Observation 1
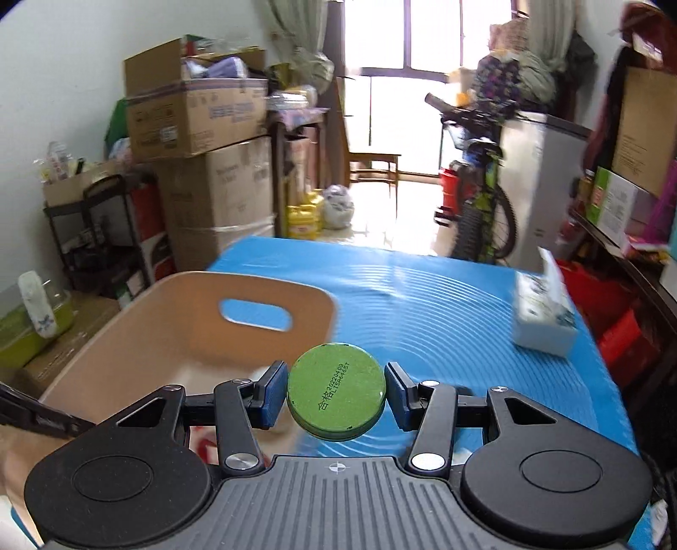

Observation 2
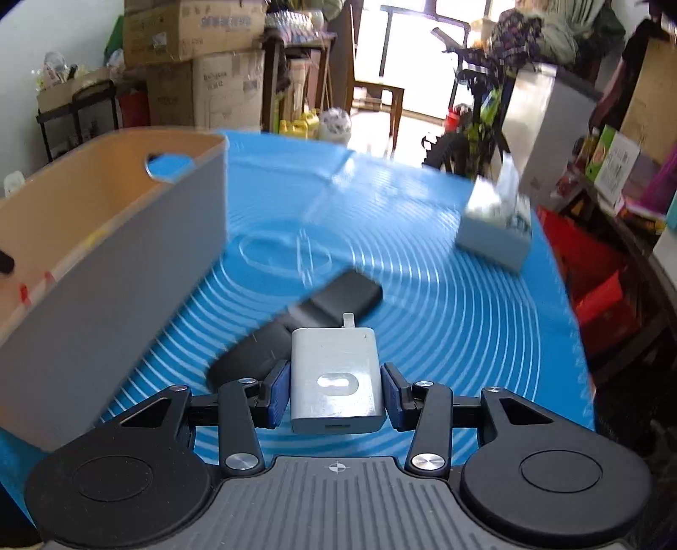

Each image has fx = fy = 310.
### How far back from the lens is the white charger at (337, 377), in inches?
Roughly 4.7 inches.

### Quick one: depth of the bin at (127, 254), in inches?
Looks like 6.2 inches.

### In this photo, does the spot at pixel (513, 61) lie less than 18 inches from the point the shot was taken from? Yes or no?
No

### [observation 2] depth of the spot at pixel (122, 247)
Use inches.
Estimated at 5.9 inches.

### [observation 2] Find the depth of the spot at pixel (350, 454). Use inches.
Depth: 7.4 inches.

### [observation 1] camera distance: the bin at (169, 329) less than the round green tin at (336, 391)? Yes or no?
No

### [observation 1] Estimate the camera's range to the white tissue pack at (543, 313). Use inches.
Its depth is about 14.1 inches.

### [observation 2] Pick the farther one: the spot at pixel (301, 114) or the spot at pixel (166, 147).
The spot at pixel (301, 114) is the more distant one.

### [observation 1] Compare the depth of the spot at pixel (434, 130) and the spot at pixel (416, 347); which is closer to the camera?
The spot at pixel (416, 347) is closest.

